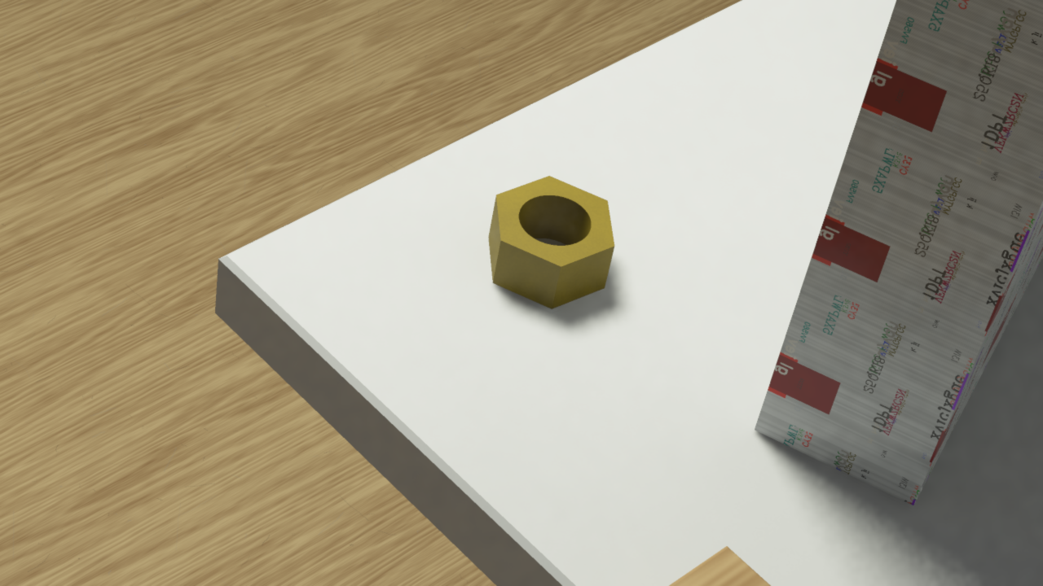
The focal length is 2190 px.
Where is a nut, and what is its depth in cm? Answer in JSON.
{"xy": [558, 222], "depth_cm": 75.0}
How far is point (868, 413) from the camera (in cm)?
67.7
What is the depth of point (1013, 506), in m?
0.70
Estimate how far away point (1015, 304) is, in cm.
74.6
